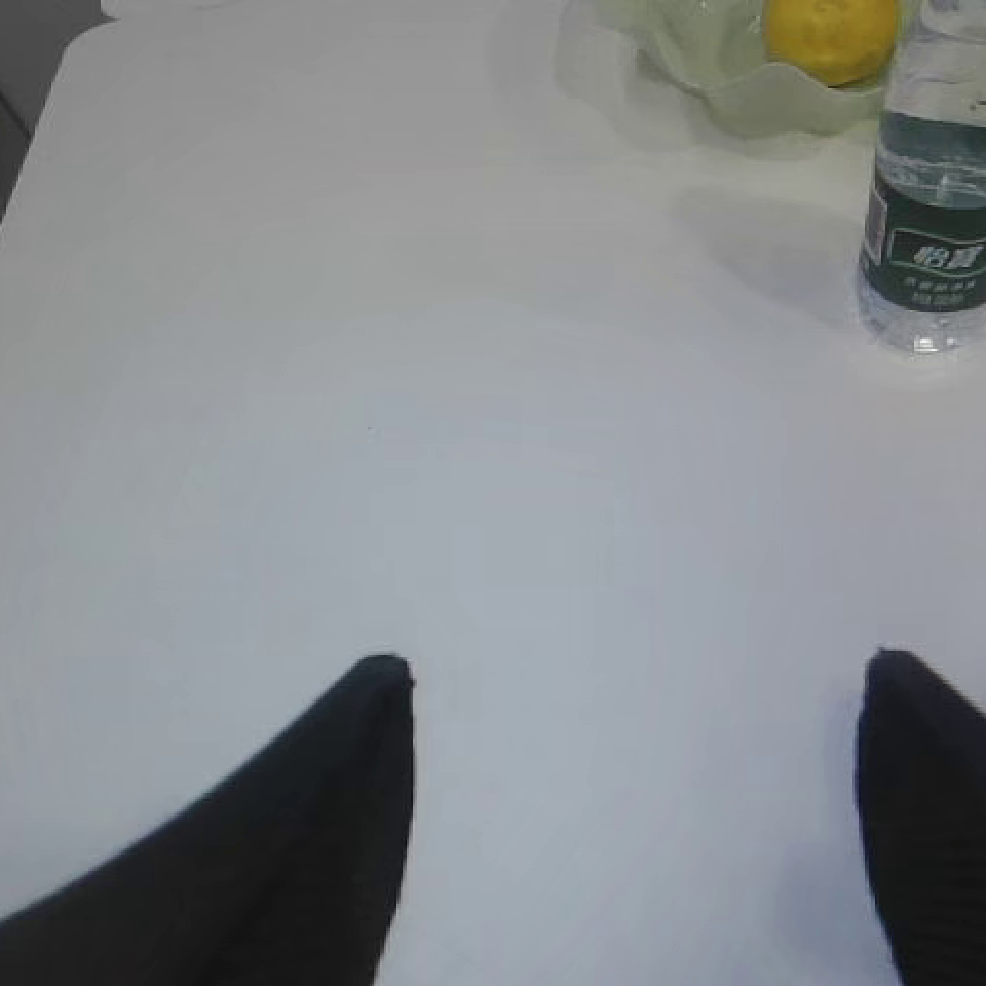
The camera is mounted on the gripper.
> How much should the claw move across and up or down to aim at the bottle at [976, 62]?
Move the gripper 110mm to the right and 75mm up.
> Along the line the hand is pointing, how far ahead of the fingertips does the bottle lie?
The bottle: 245mm.
